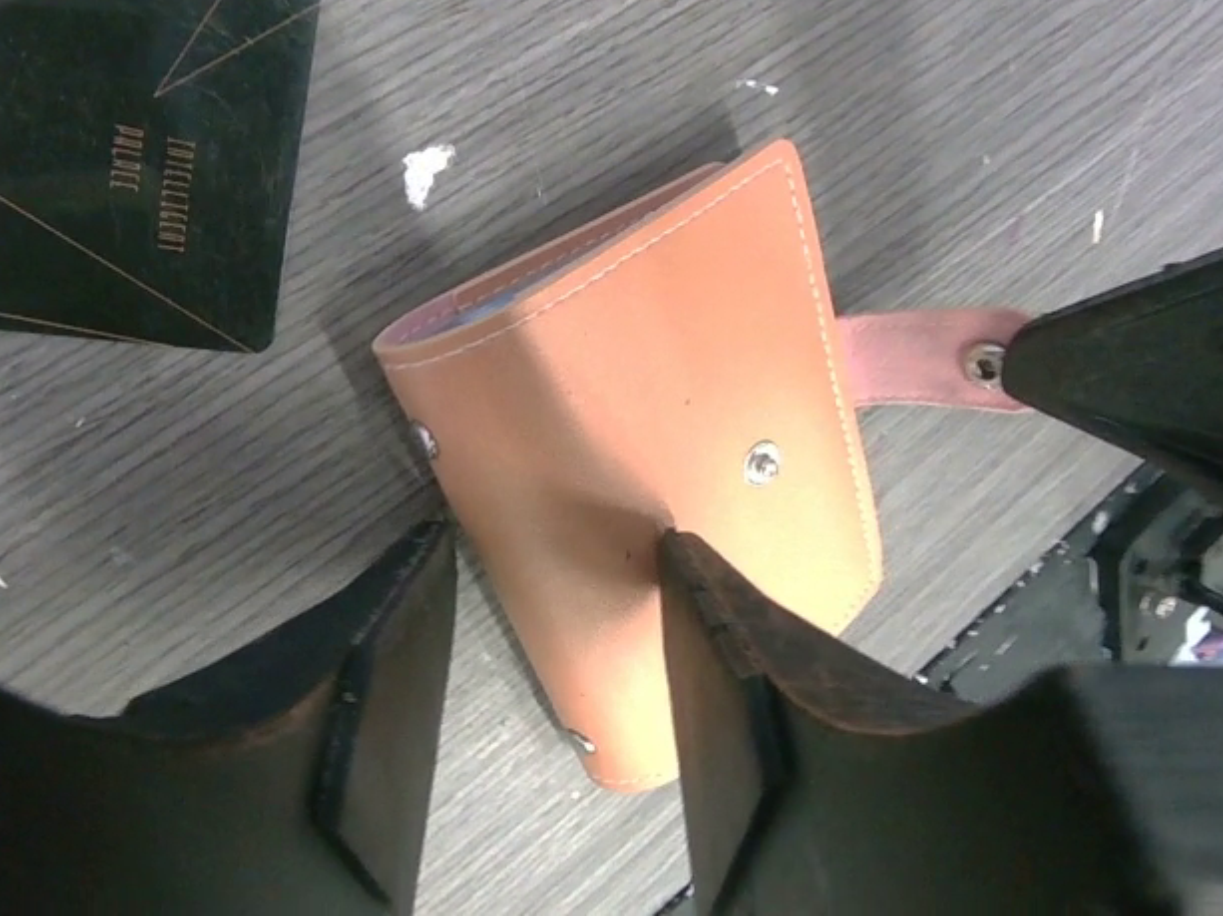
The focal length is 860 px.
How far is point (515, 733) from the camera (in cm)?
17.7
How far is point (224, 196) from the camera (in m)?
0.116
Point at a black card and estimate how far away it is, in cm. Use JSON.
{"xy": [48, 102], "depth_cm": 10.3}
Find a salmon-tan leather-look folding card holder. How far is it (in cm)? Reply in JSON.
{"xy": [635, 378], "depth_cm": 13.5}
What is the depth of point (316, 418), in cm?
13.3
